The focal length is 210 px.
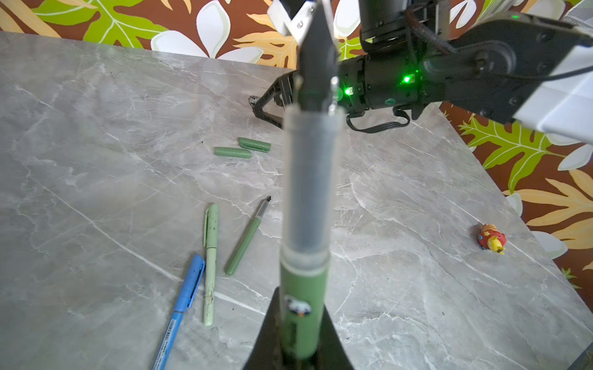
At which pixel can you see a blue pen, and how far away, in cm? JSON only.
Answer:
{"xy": [184, 301], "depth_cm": 23.4}

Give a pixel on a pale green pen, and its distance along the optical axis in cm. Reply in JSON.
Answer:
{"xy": [210, 263], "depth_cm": 26.0}

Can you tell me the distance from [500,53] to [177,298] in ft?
1.172

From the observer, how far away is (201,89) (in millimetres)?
411

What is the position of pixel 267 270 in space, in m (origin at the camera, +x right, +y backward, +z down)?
(-0.038, -0.286, 0.113)

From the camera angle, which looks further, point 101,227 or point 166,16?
point 166,16

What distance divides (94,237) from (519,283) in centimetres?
72.0

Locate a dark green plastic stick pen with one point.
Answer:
(304, 198)

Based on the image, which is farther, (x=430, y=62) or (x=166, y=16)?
(x=166, y=16)

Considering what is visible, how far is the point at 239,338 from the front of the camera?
241 millimetres

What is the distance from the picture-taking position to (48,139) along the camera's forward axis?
282 mm

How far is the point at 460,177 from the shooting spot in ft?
1.752

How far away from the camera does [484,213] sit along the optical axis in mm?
492

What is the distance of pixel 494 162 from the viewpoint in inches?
24.18

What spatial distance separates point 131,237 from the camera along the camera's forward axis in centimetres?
25.7

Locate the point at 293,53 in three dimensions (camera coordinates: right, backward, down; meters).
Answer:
(-0.004, -0.518, -0.301)

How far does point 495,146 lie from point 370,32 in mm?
662

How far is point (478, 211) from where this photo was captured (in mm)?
488

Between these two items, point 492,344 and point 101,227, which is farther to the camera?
point 492,344

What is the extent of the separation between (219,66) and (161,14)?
120 millimetres
